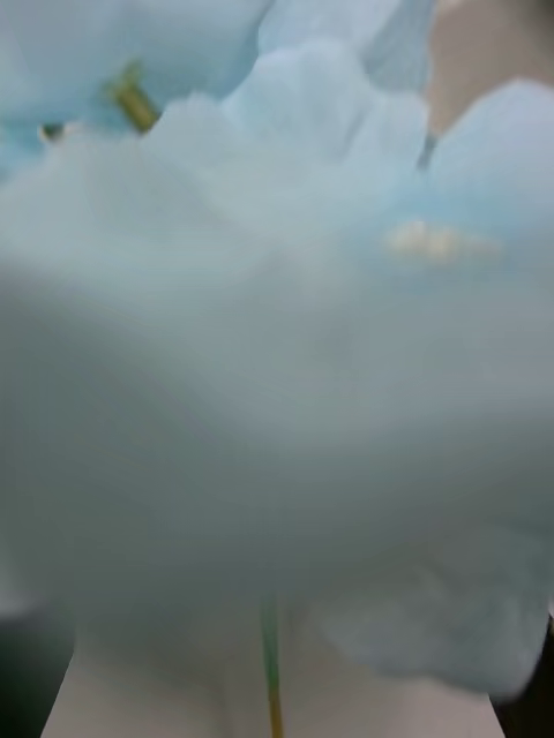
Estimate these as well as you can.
[request] is point x=449, y=39 closer than 10 centimetres to the camera
[reply] no
[request] is the thin green stem @ x=272, y=680 closer than 7 centimetres to the camera
[reply] no
[request] is point x=304, y=727 closer than 8 centimetres to the camera
[reply] no
[request] is point x=471, y=703 closer than 6.2 centimetres to the camera
[reply] no
